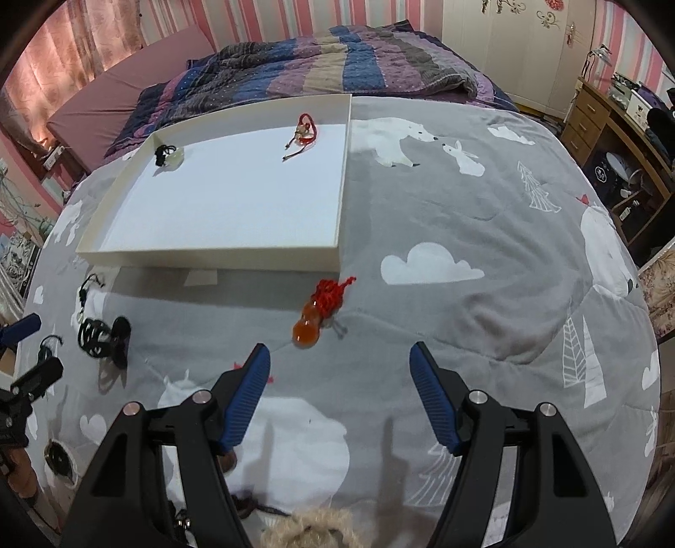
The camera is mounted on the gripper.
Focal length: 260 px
nearer of the spot at (238, 408) and the spot at (405, 357)	the spot at (238, 408)
farther one between the spot at (275, 274) and the spot at (279, 388)	the spot at (275, 274)
the spot at (395, 352) to the spot at (222, 394) depth separation	8.6 cm
